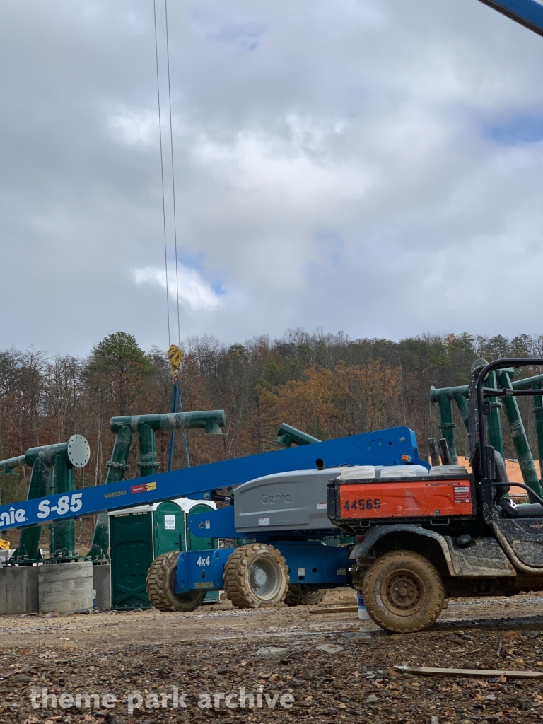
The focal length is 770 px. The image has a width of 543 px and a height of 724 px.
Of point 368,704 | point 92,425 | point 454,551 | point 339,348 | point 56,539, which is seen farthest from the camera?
point 339,348

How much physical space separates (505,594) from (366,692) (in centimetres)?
313

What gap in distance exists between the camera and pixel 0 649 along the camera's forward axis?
8.09m

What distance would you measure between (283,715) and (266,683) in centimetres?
66

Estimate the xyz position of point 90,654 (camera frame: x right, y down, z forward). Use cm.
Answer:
(-171, 277, 733)

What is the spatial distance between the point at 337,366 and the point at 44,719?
58572mm

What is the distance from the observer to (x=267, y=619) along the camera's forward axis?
10.7 metres

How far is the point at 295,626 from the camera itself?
9406 millimetres

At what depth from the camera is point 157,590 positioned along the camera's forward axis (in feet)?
42.5

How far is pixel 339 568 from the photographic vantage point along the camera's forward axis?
38.7ft

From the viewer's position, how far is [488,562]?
7.57 metres

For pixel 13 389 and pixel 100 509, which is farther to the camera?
pixel 13 389

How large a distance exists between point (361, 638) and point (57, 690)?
308 cm

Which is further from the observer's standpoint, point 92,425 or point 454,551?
point 92,425

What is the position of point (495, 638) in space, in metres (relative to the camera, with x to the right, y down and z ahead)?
(1.99, 2.46, 6.88)

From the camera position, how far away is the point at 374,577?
7.75 meters

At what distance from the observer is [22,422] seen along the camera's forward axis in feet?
172

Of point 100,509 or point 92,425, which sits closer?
point 100,509

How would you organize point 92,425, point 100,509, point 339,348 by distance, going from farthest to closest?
point 339,348
point 92,425
point 100,509

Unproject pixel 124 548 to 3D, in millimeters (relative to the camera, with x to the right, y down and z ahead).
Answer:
(-3360, 4246, 17625)

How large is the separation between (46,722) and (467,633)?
152 inches

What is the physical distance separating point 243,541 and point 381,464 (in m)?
7.70

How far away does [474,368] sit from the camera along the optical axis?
8.62m
